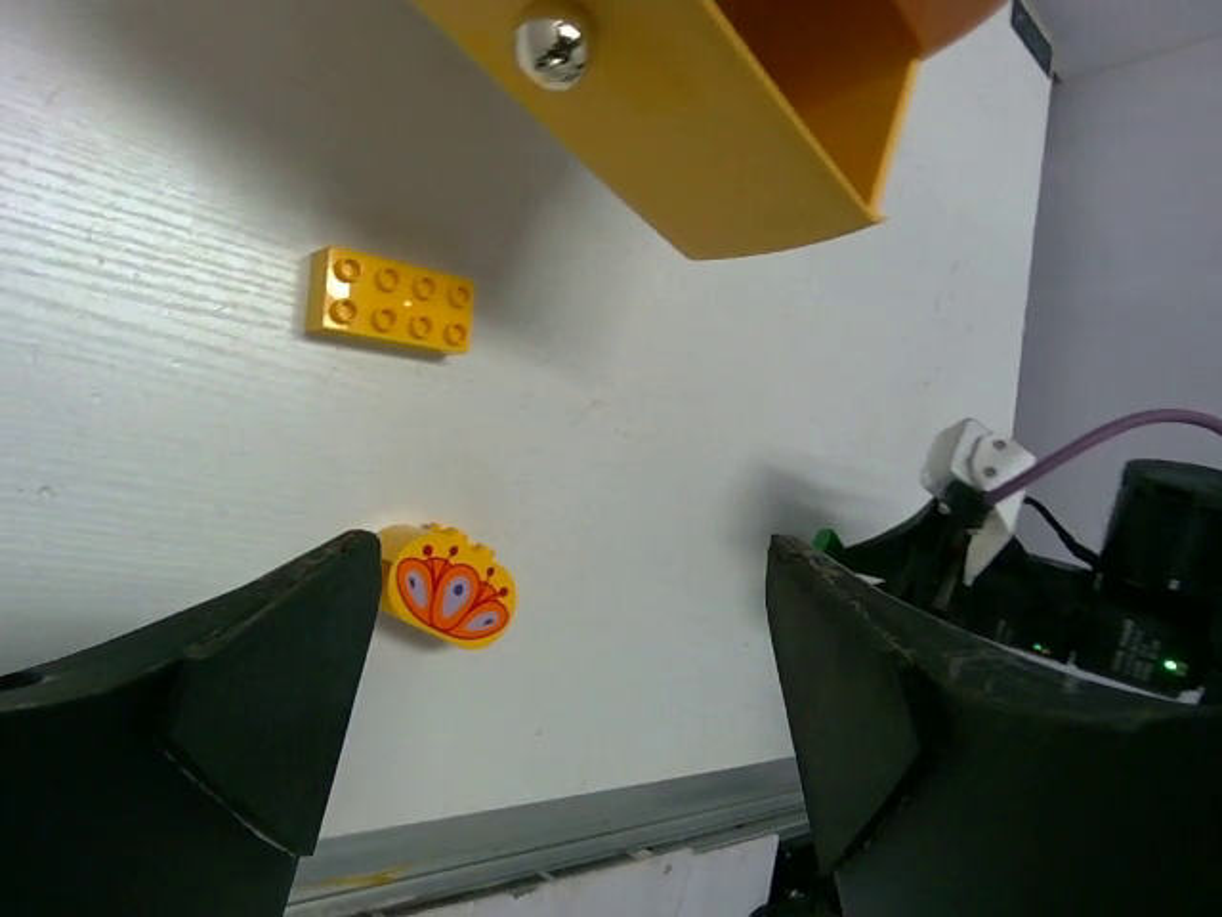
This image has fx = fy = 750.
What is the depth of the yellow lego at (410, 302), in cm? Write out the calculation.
Physical size ≈ 6.6 cm
Edge pixels: (310, 288), (472, 312)
Size in pixels = √((472 − 310)² + (312 − 288)²) = 164 px
Distance from the camera = focal length × physical size ÷ size in pixels = 750 × 6.6 ÷ 164 = 30.2 cm
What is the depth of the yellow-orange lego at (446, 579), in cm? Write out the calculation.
Physical size ≈ 4.7 cm
Edge pixels: (446, 528), (446, 640)
Size in pixels = 640 − 528 = 112 px
Distance from the camera = focal length × physical size ÷ size in pixels = 750 × 4.7 ÷ 112 = 31.5 cm
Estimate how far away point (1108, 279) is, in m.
0.758
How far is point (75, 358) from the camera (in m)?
0.247
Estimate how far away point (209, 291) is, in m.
0.272
